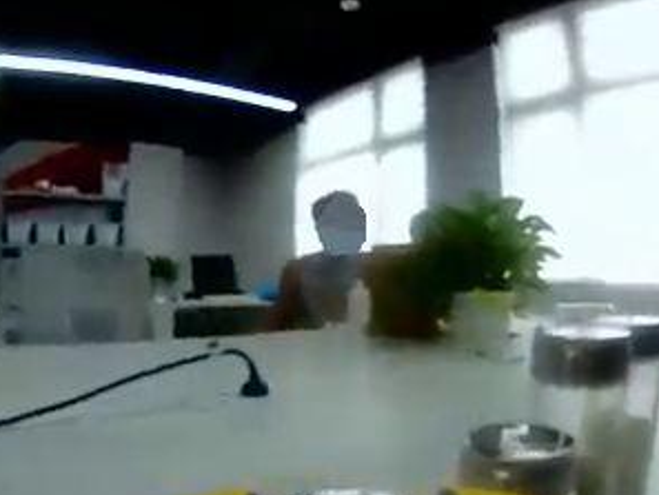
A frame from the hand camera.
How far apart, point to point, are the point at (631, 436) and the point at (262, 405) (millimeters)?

404mm

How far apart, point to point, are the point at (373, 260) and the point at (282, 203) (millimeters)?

3932mm

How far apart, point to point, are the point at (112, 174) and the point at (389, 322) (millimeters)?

4676mm

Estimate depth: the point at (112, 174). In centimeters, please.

490.6cm

